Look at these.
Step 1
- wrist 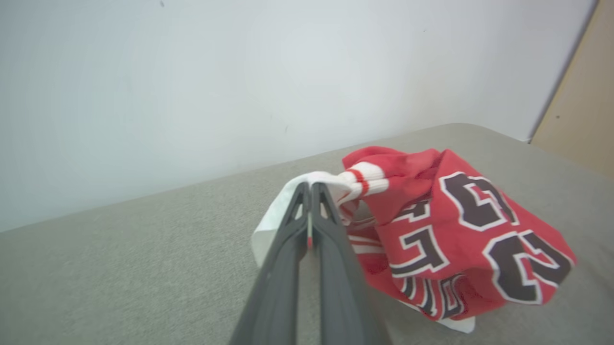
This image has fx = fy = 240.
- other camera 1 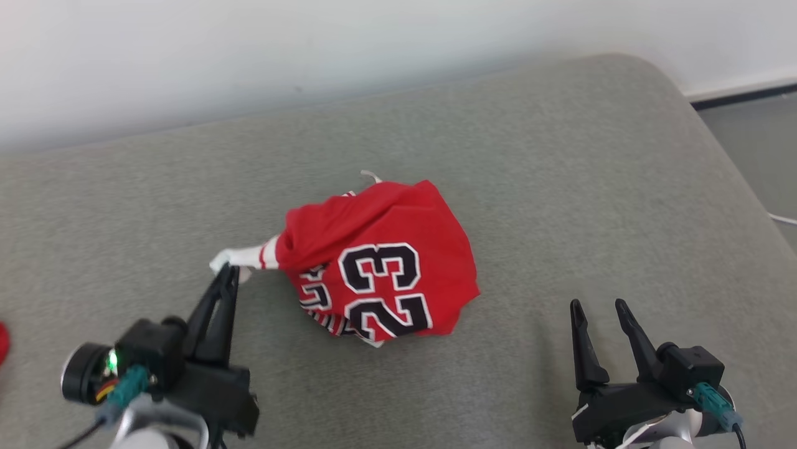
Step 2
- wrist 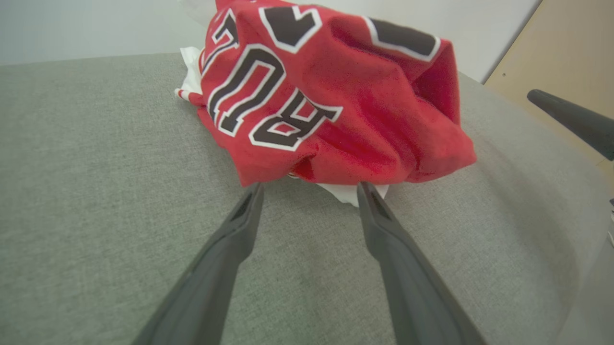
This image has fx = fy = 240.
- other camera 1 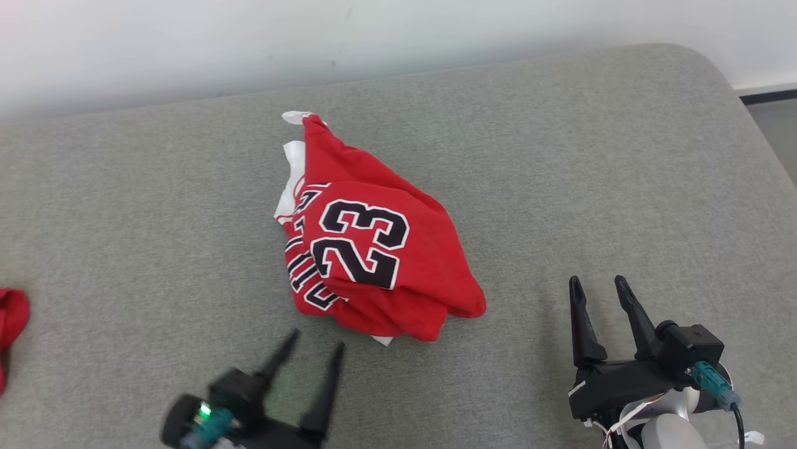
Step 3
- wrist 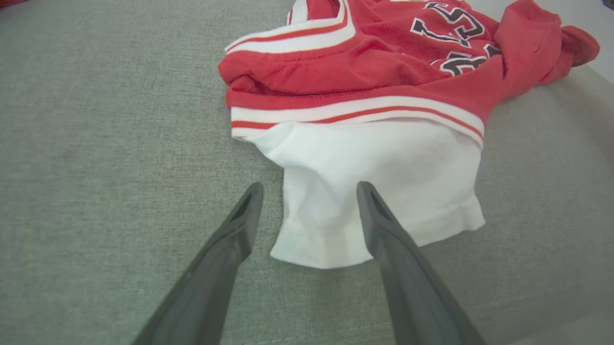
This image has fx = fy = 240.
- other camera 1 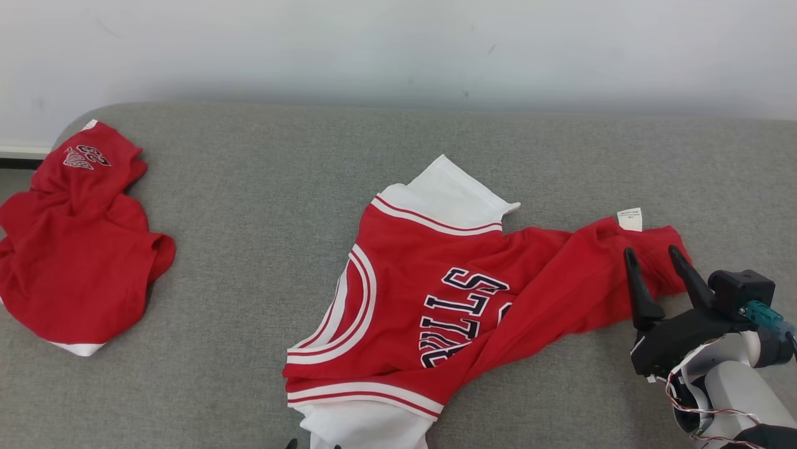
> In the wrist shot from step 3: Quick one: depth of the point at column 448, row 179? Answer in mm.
133
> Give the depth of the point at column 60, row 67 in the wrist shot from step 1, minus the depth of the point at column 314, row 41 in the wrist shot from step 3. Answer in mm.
207
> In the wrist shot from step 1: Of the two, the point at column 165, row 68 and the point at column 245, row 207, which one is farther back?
point at column 165, row 68
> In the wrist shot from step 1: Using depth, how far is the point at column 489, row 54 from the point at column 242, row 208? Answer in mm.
882
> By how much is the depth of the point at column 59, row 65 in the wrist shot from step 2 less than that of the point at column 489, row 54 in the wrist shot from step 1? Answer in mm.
462
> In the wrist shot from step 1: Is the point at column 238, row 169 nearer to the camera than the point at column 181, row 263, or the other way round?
point at column 181, row 263
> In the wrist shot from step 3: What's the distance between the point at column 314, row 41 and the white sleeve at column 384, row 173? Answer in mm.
84
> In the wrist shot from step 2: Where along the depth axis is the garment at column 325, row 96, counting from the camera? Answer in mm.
110
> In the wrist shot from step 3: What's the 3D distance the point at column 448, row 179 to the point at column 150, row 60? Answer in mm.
201
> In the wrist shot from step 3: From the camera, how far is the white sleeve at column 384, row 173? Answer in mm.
119
